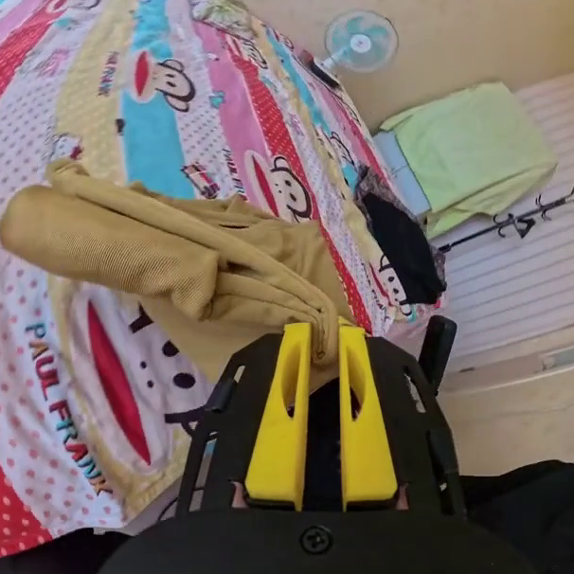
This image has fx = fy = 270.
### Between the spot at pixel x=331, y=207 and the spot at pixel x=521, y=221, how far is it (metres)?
1.942m.

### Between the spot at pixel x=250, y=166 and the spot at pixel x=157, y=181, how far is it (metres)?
0.219m.

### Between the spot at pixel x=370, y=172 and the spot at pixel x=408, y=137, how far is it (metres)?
1.403m.

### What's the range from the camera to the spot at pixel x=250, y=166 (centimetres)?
52.5cm.

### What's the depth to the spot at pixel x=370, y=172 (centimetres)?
92.1cm.

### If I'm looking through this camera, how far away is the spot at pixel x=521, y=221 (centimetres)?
156.2cm.

